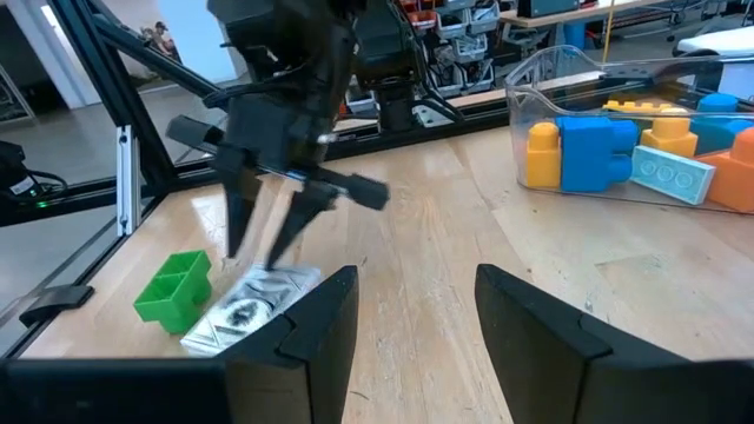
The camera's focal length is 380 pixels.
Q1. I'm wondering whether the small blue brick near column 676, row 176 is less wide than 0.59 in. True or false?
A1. false

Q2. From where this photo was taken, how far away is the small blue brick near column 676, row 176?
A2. About 31.4 cm from the camera.

